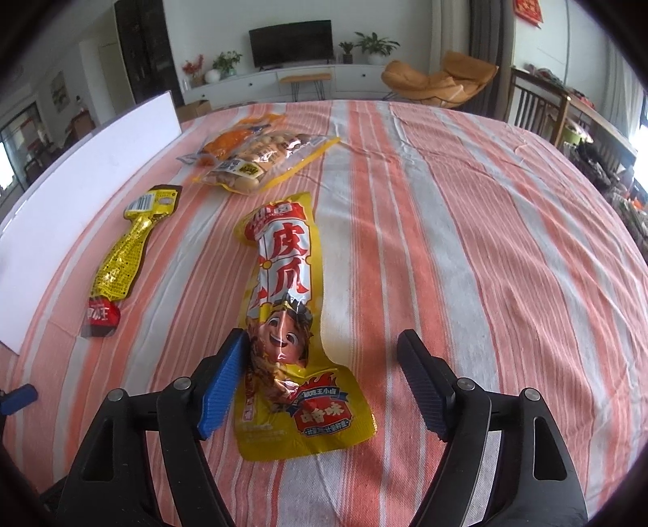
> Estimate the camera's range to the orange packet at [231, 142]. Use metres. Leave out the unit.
0.244
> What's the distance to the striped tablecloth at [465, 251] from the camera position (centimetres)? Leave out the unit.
13.8
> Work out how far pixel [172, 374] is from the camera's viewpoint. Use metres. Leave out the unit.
0.104
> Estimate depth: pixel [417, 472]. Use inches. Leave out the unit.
2.7
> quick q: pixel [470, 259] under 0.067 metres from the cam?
no
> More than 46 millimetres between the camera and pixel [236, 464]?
yes
